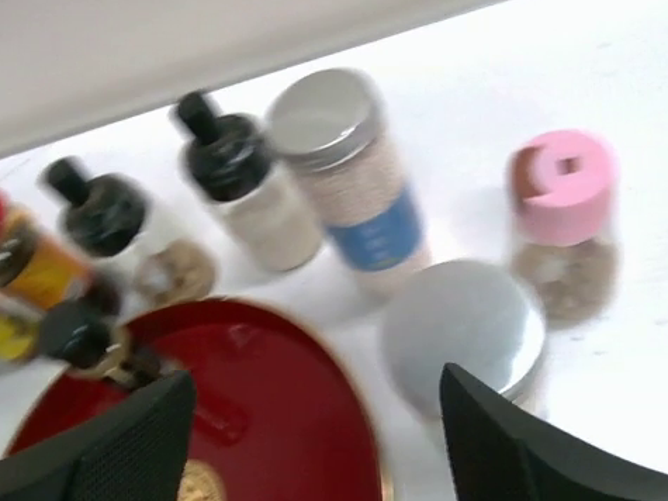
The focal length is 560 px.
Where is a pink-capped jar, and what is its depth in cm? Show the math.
Pixel: (561, 218)
Edges: (514, 229), (610, 227)
Size in pixels = √((610 − 514)² + (229 − 227)²) = 96 px
Actual size ≈ 4.5 cm
Depth = focal length × actual size / size in pixels = 560 × 4.5 / 96 = 26.2 cm
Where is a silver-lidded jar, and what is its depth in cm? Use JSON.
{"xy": [461, 338], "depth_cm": 19.0}
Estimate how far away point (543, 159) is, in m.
0.26
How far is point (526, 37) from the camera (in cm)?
45.2
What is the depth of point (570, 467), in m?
0.08
